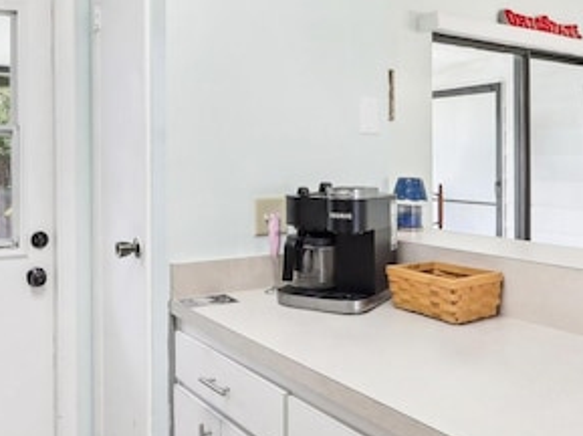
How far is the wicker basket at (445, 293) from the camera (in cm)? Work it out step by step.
Edges: (388, 282), (502, 300)
True span ≈ 29.5 cm
Span in the image = √((502 - 388)² + (300 - 282)²) = 115 px
Focal length ≈ 630 px
Depth = focal length · true span / span in the image = 630 · 29.5 / 115 = 161.6 cm
